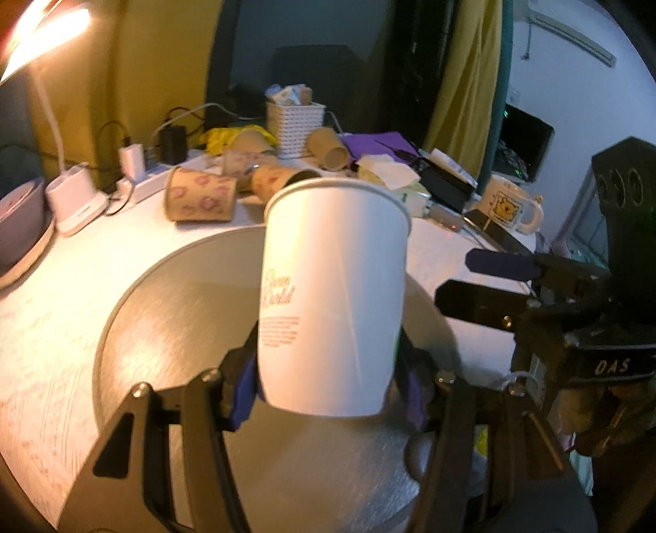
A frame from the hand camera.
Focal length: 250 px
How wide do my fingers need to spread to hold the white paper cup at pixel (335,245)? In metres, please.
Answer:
0.054 meters
